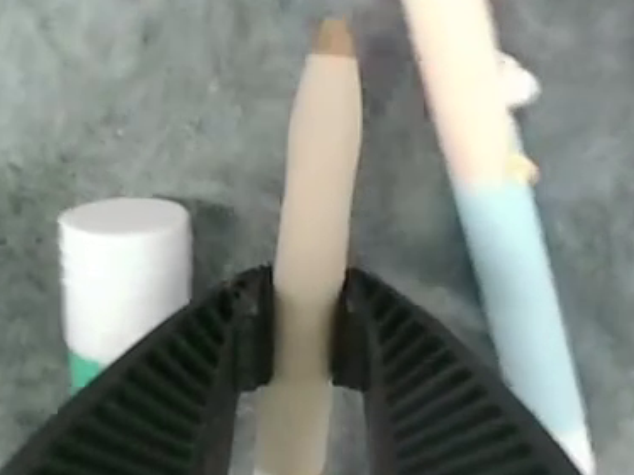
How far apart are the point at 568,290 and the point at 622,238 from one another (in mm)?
13

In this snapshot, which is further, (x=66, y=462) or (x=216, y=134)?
(x=216, y=134)

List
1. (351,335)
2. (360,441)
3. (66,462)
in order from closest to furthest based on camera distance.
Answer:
(66,462) → (351,335) → (360,441)

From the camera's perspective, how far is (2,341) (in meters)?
0.14

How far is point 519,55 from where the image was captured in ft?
0.40

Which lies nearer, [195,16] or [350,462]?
[195,16]

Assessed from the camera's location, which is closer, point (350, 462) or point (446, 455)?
point (446, 455)

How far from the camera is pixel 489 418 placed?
98 millimetres

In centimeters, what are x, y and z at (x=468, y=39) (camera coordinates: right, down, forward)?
(2.3, -3.0, 11.4)

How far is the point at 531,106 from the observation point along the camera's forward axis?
125mm

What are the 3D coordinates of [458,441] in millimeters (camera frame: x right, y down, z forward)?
(17, 25, 95)

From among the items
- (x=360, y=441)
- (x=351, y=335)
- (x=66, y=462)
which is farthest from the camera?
(x=360, y=441)

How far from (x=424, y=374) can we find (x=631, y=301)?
52 millimetres

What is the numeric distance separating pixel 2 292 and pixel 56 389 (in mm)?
21

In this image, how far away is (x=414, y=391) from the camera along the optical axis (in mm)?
104

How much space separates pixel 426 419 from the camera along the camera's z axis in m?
0.10

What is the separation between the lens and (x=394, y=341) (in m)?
0.11

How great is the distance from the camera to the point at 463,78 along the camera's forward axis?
4.56 inches

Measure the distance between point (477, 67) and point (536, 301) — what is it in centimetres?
4.1

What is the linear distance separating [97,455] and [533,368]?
0.07 meters

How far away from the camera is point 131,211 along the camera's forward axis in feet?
0.42

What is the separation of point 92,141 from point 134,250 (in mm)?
23

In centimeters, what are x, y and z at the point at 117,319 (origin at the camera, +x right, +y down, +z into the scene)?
(-3.1, 1.3, 12.4)
